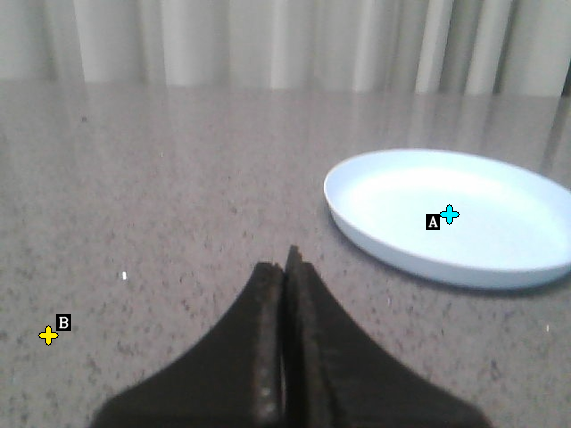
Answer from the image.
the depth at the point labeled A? About 33.8 centimeters
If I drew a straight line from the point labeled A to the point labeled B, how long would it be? About 27.6 centimeters
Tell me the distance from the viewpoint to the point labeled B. About 21.2 centimeters
